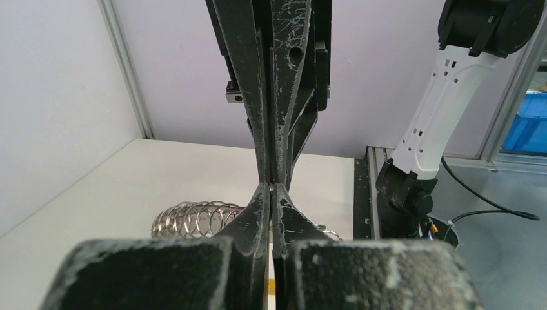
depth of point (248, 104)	6 in
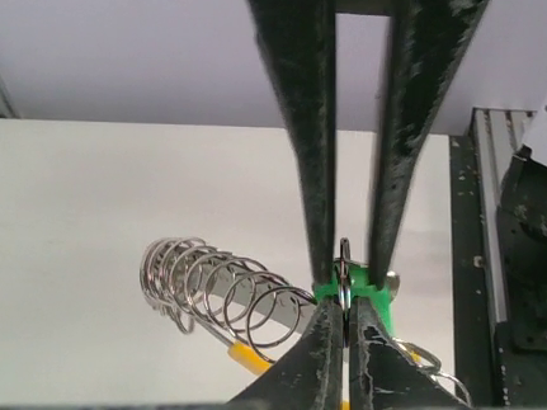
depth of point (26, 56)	34 in
